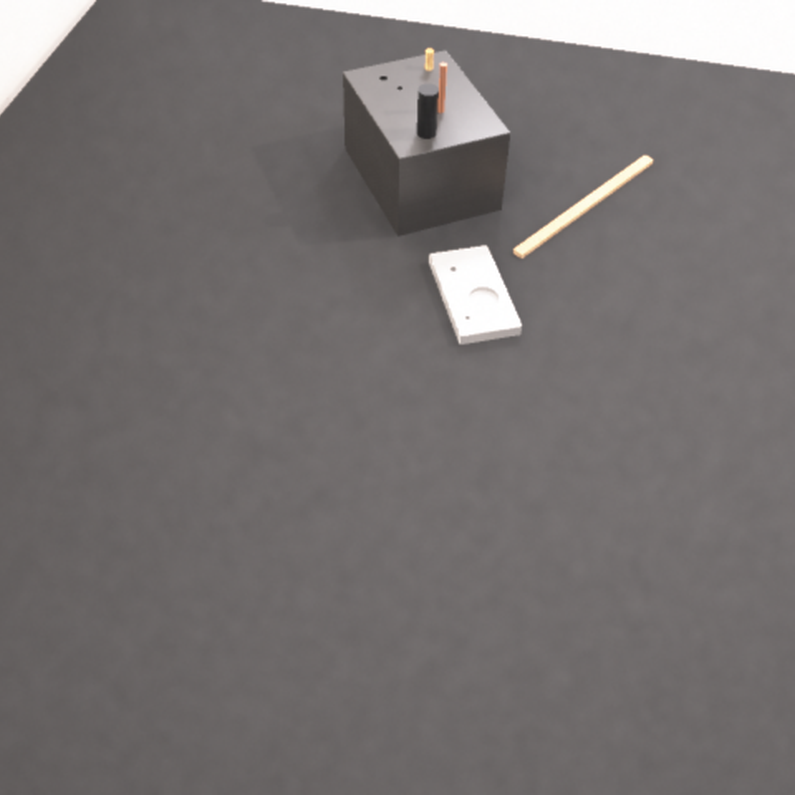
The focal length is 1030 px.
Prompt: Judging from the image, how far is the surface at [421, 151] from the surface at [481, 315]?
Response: 12 cm

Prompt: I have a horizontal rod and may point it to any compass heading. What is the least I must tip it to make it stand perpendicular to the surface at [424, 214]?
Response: 0°

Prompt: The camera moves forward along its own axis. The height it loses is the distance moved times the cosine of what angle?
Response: 40°

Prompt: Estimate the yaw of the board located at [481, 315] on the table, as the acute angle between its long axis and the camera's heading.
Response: 14°

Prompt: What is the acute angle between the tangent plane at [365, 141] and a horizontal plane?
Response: 90°

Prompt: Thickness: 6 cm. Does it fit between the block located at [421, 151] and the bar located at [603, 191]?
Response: no

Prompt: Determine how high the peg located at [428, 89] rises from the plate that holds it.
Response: 4 cm

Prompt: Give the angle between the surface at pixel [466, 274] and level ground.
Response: 1°

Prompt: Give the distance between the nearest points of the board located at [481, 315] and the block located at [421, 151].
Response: 3 cm

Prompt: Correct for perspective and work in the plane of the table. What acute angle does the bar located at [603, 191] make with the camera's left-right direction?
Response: 45°

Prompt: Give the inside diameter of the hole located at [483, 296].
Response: 2 cm

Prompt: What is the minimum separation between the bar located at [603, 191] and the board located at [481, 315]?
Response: 2 cm

